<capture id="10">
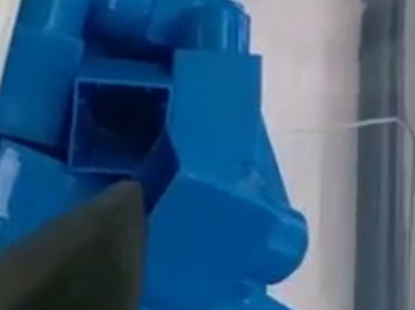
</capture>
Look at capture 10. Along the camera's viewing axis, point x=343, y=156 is 0.391 metres out.
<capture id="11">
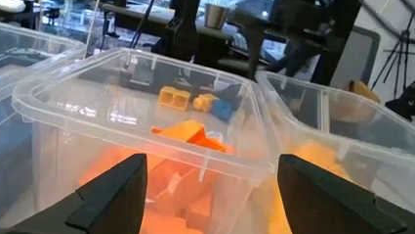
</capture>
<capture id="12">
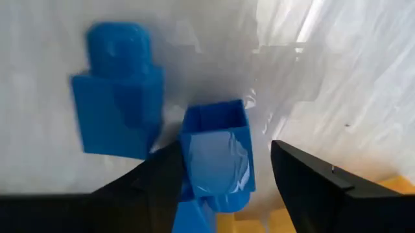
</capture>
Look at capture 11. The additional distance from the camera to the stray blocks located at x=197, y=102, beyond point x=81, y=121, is 0.246 metres.
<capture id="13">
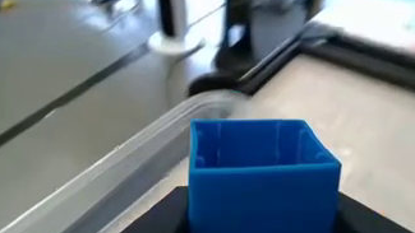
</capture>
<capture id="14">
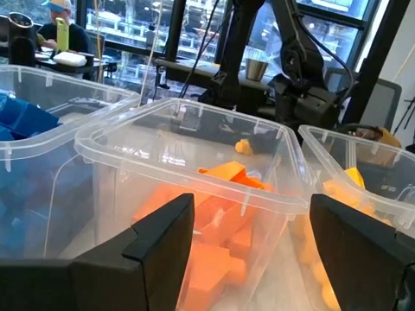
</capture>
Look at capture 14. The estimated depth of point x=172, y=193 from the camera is 0.209 metres.
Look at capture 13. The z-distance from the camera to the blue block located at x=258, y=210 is 0.084 metres.
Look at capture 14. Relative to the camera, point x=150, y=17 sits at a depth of 3.314 metres.
